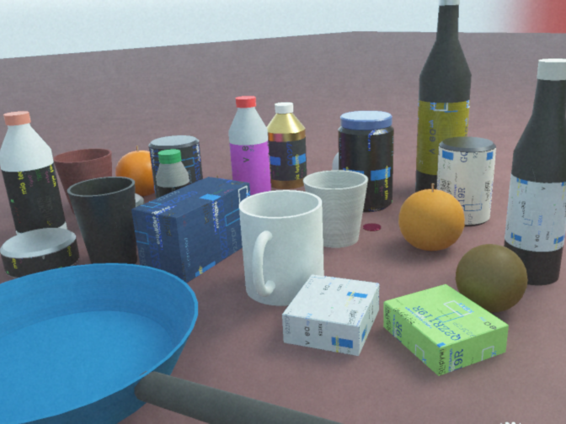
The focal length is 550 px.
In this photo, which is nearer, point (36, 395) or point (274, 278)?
point (36, 395)

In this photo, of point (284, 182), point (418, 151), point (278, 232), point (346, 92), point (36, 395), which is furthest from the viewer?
point (346, 92)

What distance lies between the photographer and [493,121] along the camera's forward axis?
136.5 cm

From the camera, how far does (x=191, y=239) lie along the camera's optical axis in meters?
0.620

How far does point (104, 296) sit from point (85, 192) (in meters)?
0.160

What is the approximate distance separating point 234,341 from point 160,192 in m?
0.320

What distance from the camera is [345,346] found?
1.568 feet

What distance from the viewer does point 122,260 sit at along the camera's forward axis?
0.659 metres

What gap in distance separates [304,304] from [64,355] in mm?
220

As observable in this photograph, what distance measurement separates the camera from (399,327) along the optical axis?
489 millimetres

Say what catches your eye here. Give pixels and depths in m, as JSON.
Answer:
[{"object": "mug", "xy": [281, 242], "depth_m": 0.541}, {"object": "bottle", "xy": [441, 95], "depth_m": 0.787}, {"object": "jar", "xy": [369, 154], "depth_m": 0.770}, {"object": "box", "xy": [190, 227], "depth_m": 0.615}]

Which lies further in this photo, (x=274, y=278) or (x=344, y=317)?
(x=274, y=278)

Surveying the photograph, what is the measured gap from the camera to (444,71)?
778mm

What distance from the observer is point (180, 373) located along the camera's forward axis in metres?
0.469

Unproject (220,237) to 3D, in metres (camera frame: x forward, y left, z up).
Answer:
(0.664, 0.076, -0.031)

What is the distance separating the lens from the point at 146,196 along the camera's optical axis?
930 mm

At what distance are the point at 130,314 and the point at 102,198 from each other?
140 mm

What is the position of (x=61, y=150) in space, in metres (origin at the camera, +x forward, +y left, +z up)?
(1.284, 0.511, 0.143)
